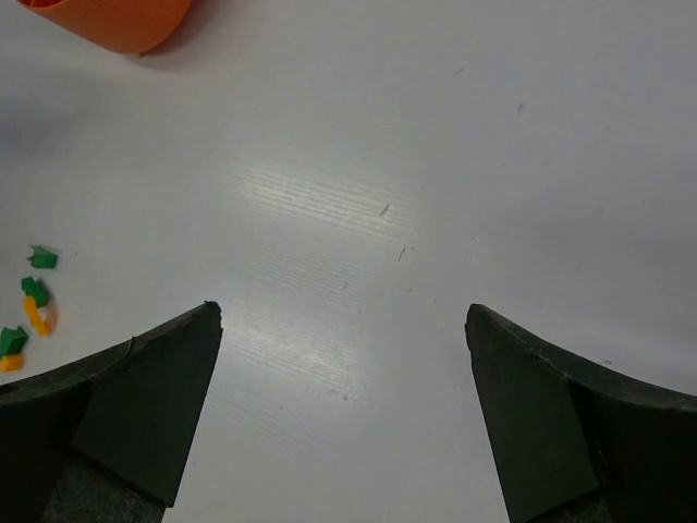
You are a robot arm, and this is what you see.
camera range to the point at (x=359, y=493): 13.0 inches.
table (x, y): (x=381, y=163)
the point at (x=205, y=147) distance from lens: 15.3 inches.
